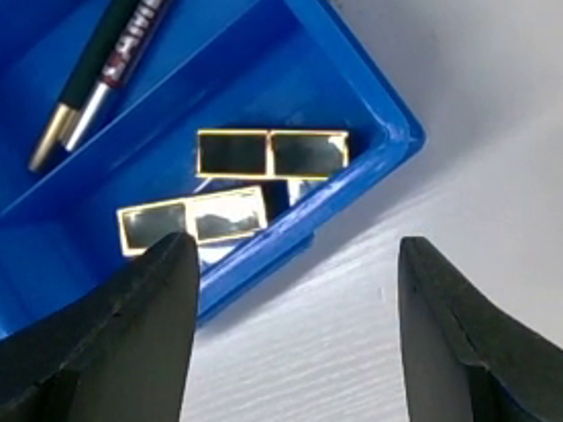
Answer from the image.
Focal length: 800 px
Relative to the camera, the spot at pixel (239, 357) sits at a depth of 41 centimeters.
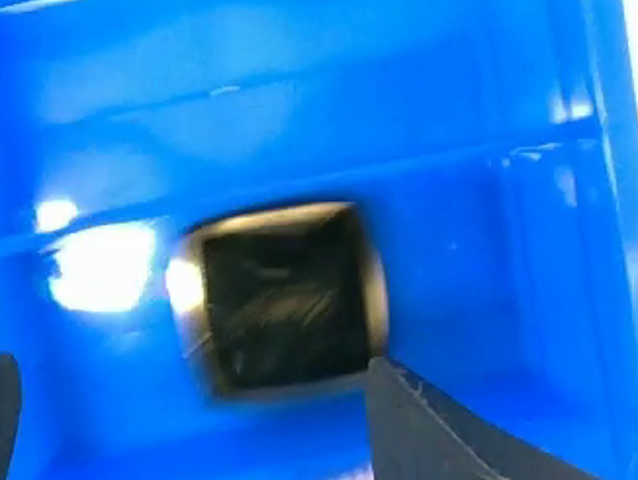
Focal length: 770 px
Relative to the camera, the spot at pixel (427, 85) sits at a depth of 28 centimeters.
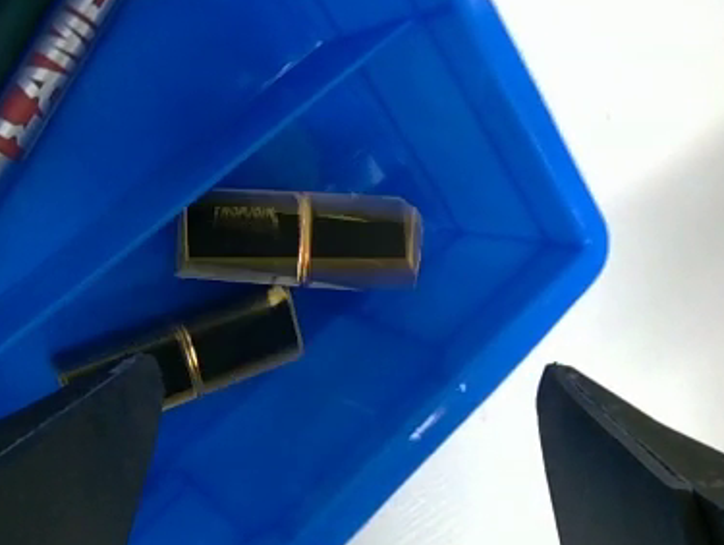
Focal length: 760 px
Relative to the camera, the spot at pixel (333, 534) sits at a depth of 20 centimeters.
